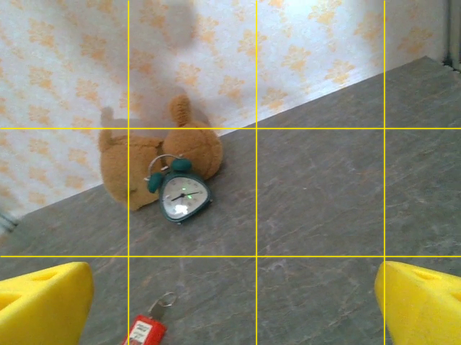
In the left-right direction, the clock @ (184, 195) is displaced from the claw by 3 in left.
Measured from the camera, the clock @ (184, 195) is 19 in away.
